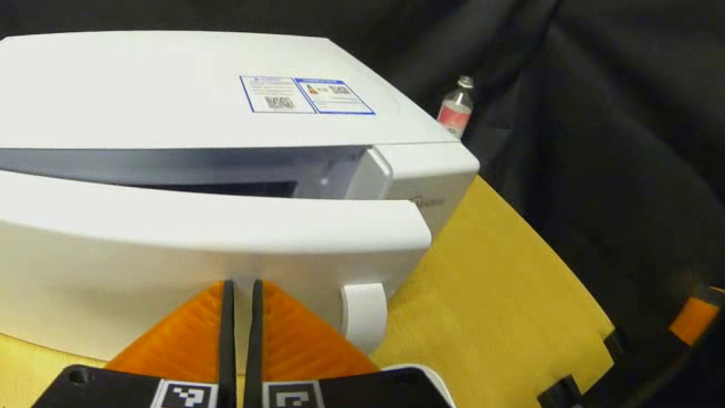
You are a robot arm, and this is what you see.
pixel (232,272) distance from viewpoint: 132 millimeters
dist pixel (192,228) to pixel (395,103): 183 millimeters
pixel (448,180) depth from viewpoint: 208 millimeters
